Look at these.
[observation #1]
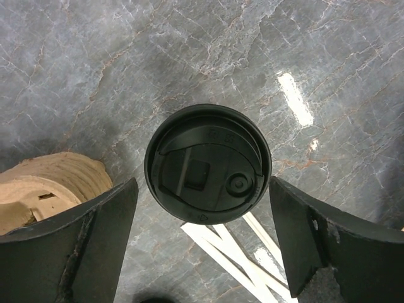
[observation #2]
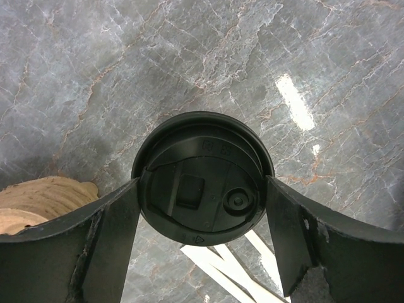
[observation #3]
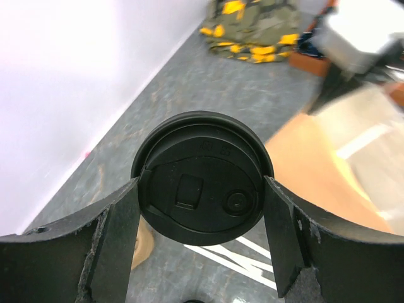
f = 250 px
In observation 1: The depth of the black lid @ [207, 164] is 0.16 meters.
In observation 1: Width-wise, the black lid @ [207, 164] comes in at 0.09 meters.
